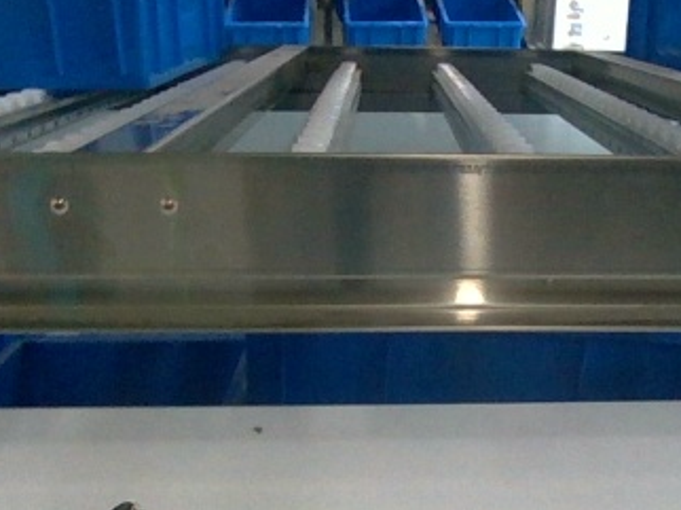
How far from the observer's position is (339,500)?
0.459m

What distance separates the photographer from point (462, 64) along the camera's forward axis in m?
1.361

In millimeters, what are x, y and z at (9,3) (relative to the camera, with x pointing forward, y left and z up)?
(916, 332, 252)

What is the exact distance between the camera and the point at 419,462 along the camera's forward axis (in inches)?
19.20

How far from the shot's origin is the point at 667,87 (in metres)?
0.938

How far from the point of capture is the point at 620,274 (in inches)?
17.70

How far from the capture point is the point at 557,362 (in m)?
0.817

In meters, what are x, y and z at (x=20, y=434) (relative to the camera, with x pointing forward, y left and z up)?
(0.524, 0.194, -0.111)

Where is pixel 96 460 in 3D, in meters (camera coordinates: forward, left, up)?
(0.498, 0.142, -0.121)

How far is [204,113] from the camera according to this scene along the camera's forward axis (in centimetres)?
60.9

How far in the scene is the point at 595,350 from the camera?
32.01 inches

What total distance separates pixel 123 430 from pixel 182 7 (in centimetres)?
67.0

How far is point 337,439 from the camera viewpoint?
1.668 feet
